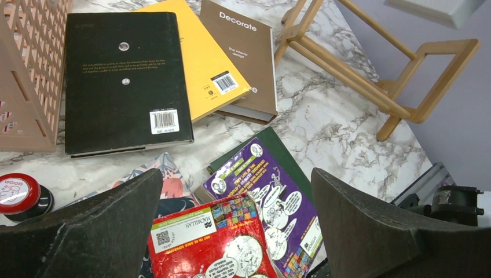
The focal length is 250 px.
[request] Quick check: is the hand left or right of the red cartoon-cover book seen at (206,240) in the frame?
[reply] right
[request] Would the yellow book seen at (217,85) be too far away for the gripper fingertips to reach if they can move at most 10 centimeters in a straight line? Write 1 for yes and 0 for no.
[reply] 1
[request] To place the red cartoon-cover book seen at (206,240) at the yellow book seen at (217,85), would a person move it down or up in the picture?
[reply] up
[request] Is it left or right that the black book seen at (128,116) needs to move in order to be horizontally centred in the image?
[reply] right
[request] On the screen, to get to the black book seen at (128,116), which vertical direction does the red cartoon-cover book seen at (206,240) need to take?
[reply] up
